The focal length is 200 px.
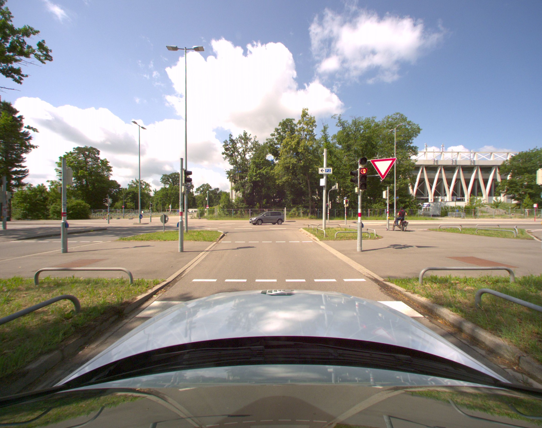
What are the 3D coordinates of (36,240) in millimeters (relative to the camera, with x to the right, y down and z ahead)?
(-12739, 1466, 10819)

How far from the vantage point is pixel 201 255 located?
7.18 m

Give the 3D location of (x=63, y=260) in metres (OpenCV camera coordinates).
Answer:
(-6.62, 1.47, 6.35)

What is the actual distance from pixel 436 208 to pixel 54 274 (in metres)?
70.4

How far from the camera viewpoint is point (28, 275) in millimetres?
4708

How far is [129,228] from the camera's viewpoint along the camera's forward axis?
1745cm

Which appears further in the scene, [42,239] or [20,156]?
[20,156]

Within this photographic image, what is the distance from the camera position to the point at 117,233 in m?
14.4

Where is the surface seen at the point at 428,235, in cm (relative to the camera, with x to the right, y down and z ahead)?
(898, 133, 1187)

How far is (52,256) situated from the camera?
7.05 m

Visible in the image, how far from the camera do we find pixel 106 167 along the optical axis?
6362cm

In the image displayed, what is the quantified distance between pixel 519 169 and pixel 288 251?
87.5 meters

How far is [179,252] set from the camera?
741cm

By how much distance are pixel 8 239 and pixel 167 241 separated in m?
8.79

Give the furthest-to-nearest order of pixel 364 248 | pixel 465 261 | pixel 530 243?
pixel 530 243 → pixel 364 248 → pixel 465 261

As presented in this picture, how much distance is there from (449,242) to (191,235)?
514 inches

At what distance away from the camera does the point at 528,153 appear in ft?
186

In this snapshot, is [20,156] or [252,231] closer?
[252,231]

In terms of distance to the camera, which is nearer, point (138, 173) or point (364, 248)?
point (364, 248)

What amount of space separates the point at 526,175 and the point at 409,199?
44572mm

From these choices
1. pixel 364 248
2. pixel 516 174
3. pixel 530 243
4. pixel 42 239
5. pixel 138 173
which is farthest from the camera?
pixel 516 174

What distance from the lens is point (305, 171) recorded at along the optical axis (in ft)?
124

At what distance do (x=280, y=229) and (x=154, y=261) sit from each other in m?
11.1
